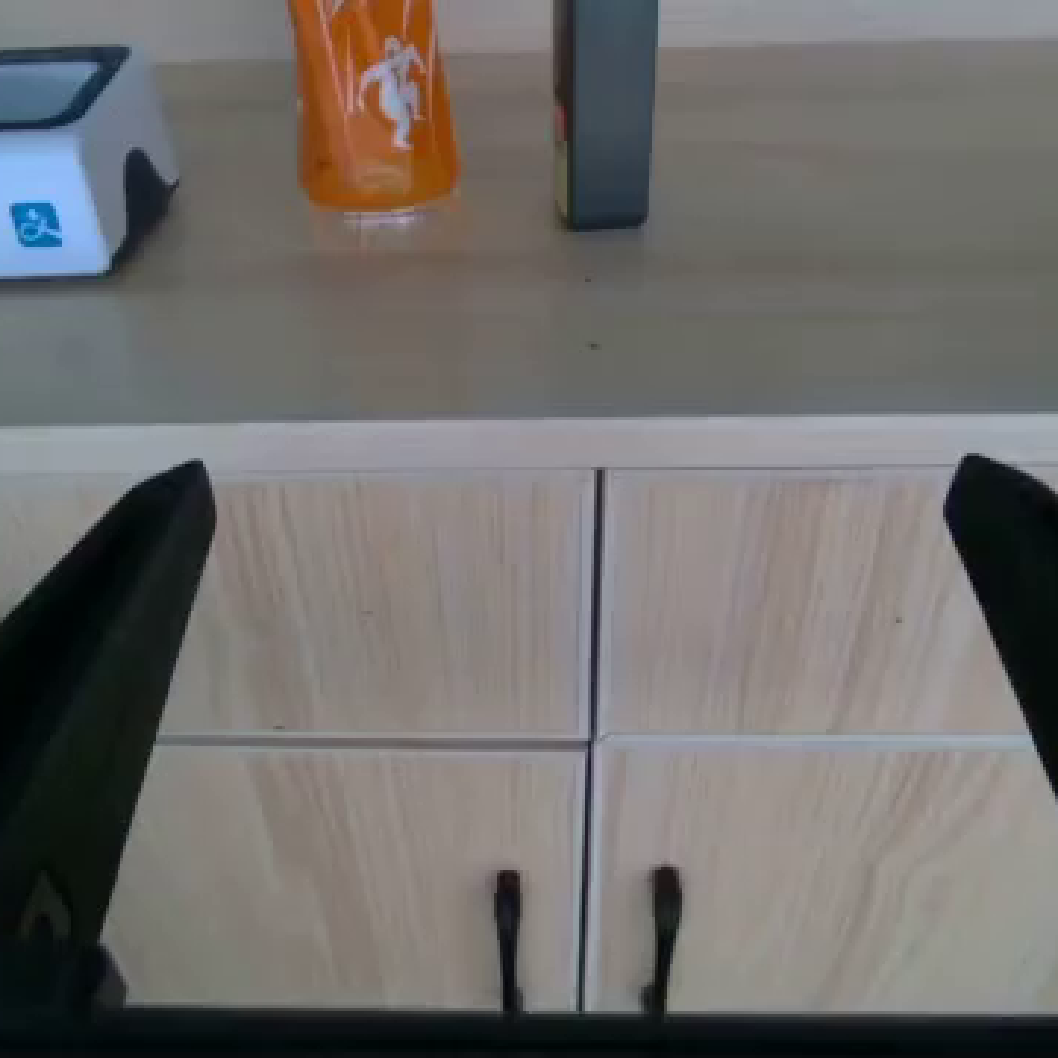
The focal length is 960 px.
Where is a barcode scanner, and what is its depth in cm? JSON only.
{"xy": [7, 201], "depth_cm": 36.7}
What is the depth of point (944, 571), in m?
0.360
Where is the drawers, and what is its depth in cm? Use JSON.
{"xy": [374, 601], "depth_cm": 35.9}
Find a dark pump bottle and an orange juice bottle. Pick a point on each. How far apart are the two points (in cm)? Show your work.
Dark pump bottle: at (606, 119), depth ≈ 38.5 cm
Orange juice bottle: at (374, 107), depth ≈ 37.2 cm
Offset in the image plane ≈ 9.1 cm
Depth offset = 38.5 - 37.2 = 1.3 cm
Distance = sqrt(offset in the image plane^2 + depth offset^2) = sqrt(9.1^2 + 1.3^2) = 9.2 cm
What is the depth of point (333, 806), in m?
0.437
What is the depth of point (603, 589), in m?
0.358
